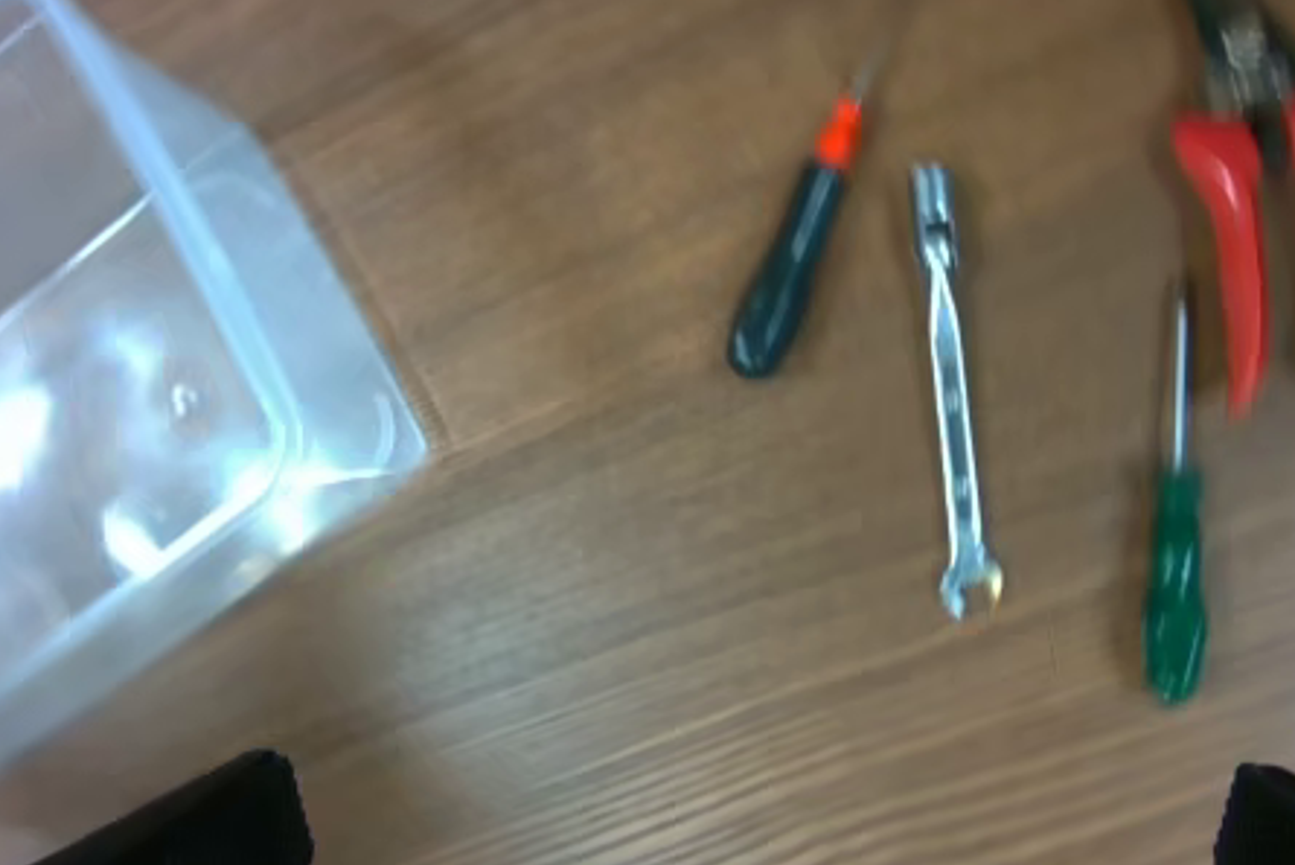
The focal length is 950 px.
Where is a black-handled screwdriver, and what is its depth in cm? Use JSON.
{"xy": [772, 313], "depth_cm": 31.7}
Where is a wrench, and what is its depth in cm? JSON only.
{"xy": [973, 575], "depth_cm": 31.9}
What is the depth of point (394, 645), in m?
0.36
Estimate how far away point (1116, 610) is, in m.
0.31
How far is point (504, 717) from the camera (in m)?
0.35
